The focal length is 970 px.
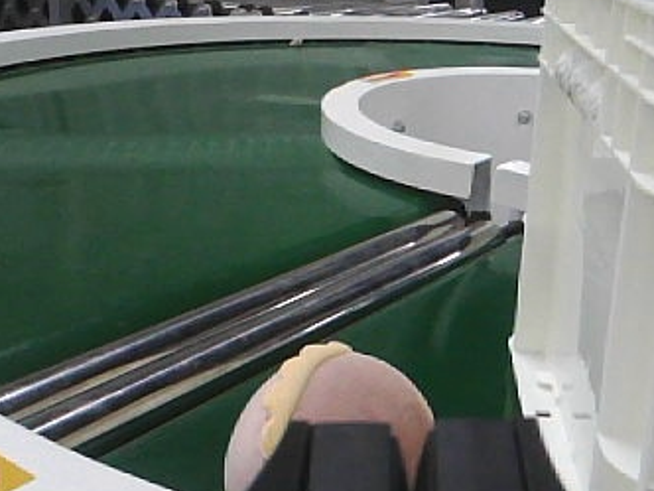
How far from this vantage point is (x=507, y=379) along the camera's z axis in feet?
1.783

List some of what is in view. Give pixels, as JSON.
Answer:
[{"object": "white inner ring", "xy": [416, 129]}]

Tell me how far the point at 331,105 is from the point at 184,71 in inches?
15.21

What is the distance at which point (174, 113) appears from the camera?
117.4 cm

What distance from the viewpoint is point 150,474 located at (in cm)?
46.0

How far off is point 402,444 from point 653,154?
0.168 meters

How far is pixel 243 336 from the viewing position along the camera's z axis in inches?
22.96

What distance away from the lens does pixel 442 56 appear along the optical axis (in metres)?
1.720

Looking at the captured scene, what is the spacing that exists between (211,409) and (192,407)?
19 mm

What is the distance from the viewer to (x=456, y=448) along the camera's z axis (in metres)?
0.104

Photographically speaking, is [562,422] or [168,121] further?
[168,121]

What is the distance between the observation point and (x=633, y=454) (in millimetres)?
292

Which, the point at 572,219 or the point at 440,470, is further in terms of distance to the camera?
the point at 572,219

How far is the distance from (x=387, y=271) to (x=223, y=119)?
0.513 metres

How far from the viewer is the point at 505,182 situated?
33.88 inches

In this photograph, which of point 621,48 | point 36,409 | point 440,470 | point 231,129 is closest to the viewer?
point 440,470

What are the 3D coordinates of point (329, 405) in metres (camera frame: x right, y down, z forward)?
(0.001, 0.059, 0.363)

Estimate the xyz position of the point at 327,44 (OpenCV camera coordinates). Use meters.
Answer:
(0.000, -0.355, 1.725)
